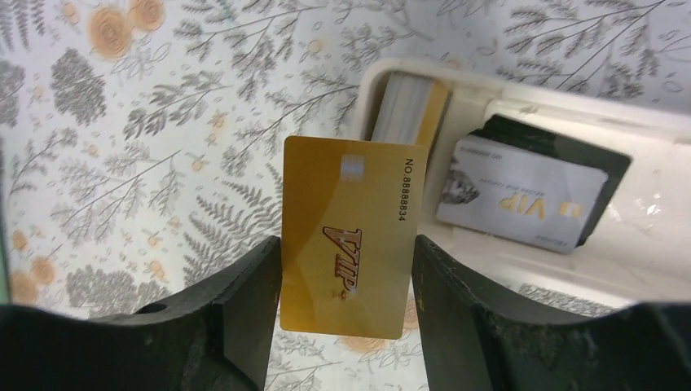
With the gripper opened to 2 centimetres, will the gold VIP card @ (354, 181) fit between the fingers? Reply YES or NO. NO
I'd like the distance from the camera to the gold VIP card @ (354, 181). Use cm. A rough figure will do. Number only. 13
